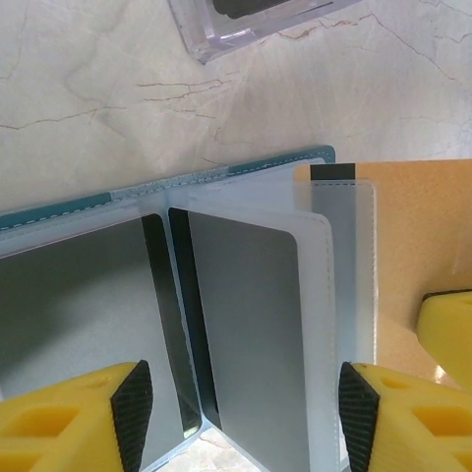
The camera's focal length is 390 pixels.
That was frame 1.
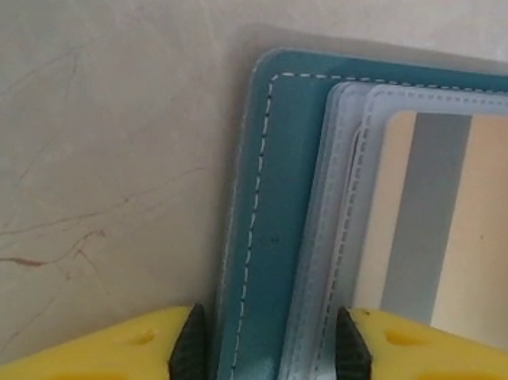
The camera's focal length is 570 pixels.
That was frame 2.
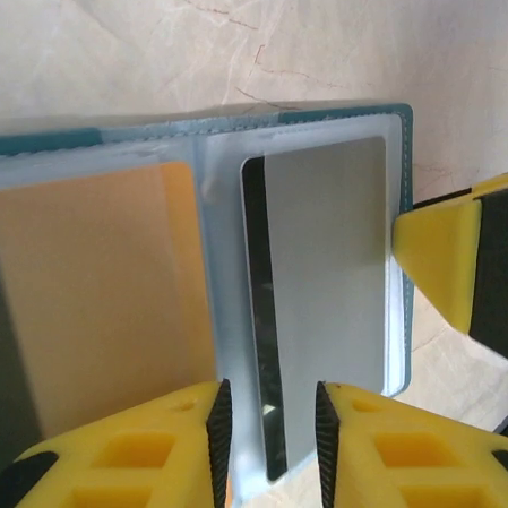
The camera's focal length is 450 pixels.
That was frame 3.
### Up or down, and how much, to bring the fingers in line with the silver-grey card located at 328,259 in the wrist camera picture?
up: 9 mm

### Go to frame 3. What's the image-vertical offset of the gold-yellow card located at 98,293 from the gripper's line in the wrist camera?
up: 26 mm

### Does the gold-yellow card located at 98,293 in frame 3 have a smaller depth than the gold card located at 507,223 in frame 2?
yes

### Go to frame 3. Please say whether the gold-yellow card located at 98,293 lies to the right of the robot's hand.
no

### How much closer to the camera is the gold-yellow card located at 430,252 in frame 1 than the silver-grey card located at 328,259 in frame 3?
25 mm

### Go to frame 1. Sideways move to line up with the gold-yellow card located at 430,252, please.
right: 51 mm

